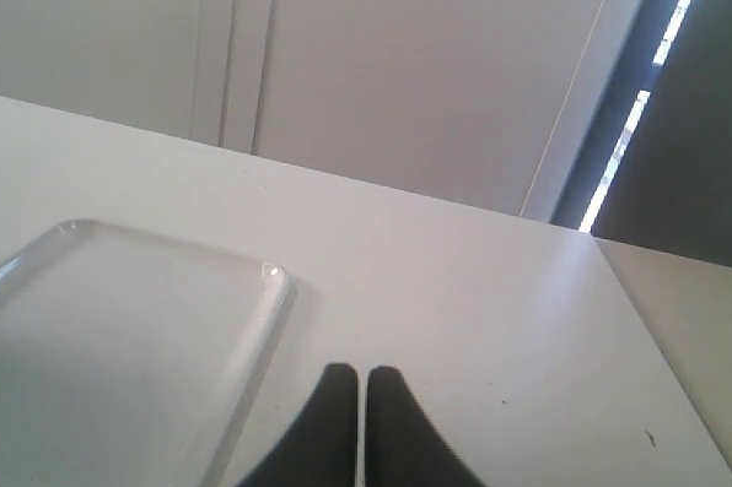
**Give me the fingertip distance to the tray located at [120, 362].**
I estimate 312 mm.

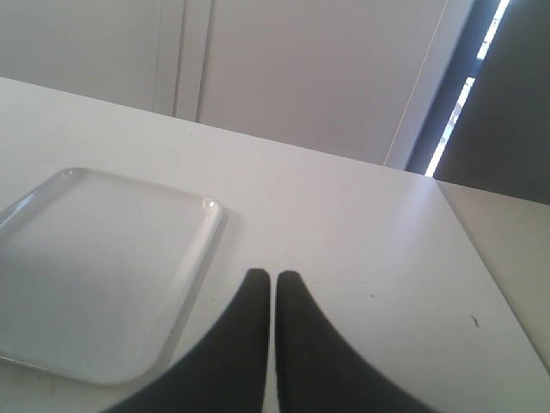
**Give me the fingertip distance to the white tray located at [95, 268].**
I estimate 313 mm.

